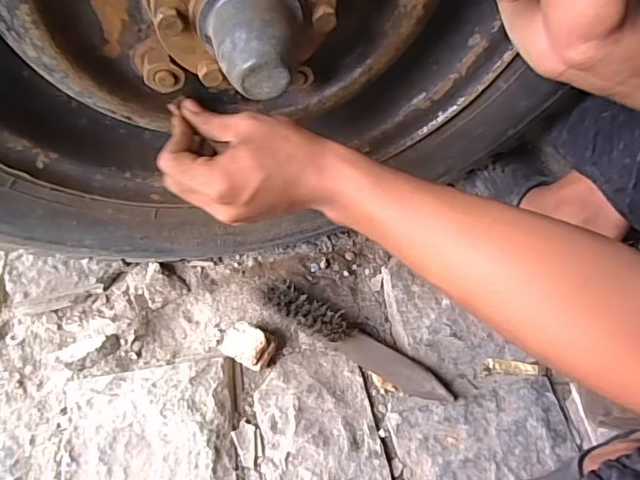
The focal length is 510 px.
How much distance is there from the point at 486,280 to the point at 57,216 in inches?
13.94

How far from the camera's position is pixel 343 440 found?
1.659 ft

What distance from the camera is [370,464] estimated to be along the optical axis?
0.496 metres

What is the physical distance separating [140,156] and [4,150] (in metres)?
0.109

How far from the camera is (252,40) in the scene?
0.900 ft

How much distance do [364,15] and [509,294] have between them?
226mm

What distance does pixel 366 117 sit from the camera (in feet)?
1.614

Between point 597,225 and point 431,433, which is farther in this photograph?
point 431,433

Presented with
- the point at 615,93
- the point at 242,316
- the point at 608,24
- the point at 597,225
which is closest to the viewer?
the point at 608,24

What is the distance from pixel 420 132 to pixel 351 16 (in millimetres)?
144

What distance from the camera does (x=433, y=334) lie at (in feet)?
1.820

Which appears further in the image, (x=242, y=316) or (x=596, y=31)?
(x=242, y=316)

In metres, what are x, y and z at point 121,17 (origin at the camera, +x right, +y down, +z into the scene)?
(-0.126, -0.142, 0.324)

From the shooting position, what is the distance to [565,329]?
27.2 cm

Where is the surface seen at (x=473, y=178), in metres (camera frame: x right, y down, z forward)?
(0.176, -0.070, 0.584)

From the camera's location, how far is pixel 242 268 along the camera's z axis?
0.610 meters

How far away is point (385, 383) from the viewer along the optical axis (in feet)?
1.793

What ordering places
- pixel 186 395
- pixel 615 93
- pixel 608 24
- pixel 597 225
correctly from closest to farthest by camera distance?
pixel 608 24 → pixel 615 93 → pixel 597 225 → pixel 186 395

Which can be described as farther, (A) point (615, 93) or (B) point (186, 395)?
(B) point (186, 395)

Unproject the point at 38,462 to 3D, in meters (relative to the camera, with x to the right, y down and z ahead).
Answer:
(-0.277, 0.219, 0.500)

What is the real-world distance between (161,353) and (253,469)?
0.165m

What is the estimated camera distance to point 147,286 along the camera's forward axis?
0.578m
